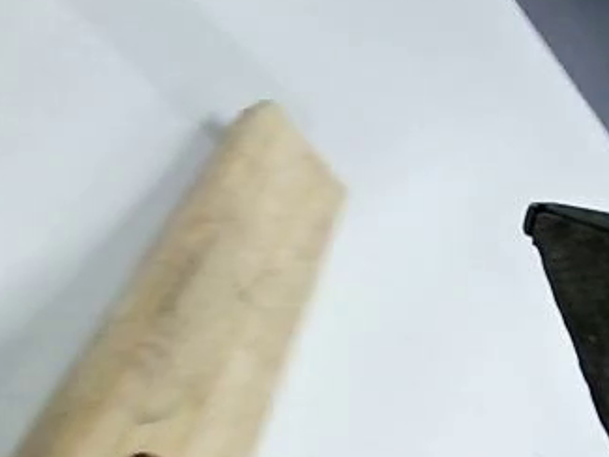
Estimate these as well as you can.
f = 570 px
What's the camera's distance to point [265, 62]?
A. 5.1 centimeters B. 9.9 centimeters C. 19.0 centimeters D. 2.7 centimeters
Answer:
C
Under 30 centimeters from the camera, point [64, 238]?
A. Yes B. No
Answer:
A
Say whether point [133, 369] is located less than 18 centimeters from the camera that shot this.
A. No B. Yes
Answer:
B
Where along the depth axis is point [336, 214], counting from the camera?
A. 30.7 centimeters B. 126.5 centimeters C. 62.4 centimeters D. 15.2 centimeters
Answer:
D
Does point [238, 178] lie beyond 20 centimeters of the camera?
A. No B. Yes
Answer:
A
